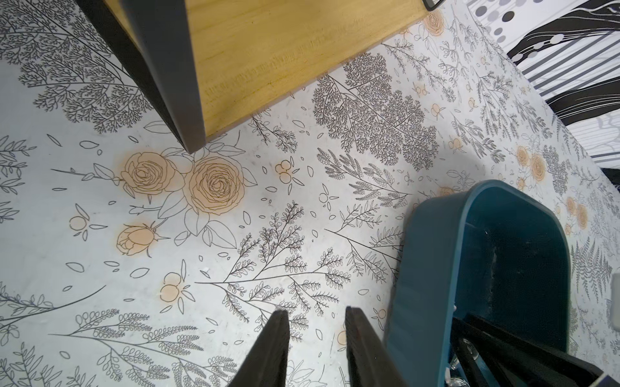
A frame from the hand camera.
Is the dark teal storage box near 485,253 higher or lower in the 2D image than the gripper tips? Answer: higher
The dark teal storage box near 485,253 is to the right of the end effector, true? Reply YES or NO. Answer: YES
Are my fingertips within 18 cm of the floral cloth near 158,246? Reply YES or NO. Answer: YES
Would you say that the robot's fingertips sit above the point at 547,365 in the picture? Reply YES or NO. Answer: YES
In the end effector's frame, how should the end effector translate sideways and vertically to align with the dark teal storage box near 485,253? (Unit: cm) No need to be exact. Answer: 21 right and 9 down
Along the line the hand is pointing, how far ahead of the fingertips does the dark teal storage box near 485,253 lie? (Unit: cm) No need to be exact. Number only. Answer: 14
